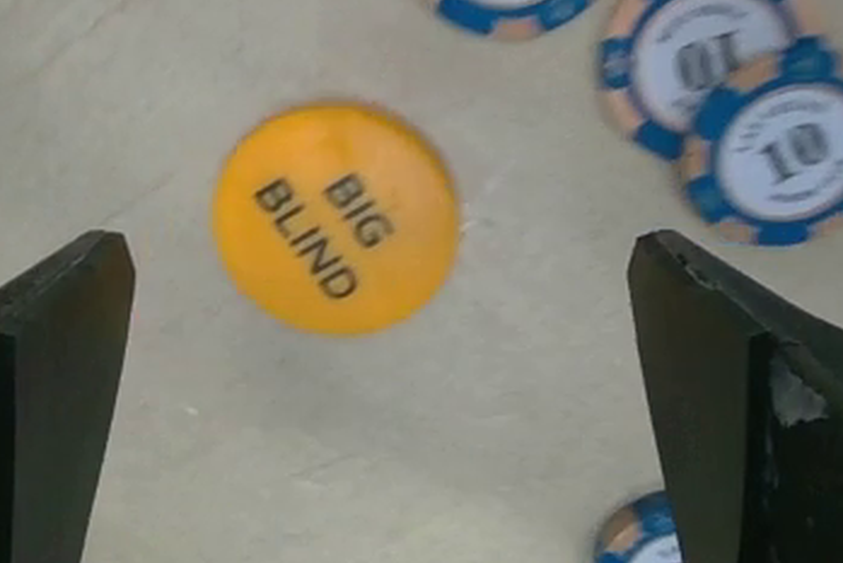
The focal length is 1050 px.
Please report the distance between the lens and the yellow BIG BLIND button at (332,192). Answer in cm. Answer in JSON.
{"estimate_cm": 20.2}
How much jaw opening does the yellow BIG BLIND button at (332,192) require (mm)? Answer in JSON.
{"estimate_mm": 48}
